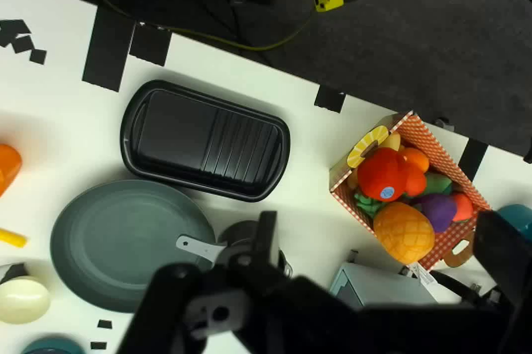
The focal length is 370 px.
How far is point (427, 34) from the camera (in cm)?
152.7
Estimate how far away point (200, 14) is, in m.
1.32
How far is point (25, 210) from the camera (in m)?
0.57
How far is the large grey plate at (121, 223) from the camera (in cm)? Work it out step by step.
Physical size: about 24.2 cm
Opposite edges: (61, 278), (194, 203)
Size in the image = sqrt((194 - 61)^2 + (278 - 203)^2) = 153 px
Distance from the camera = focal length * physical size / size in the image = 370 * 24.2 / 153 = 58.5 cm
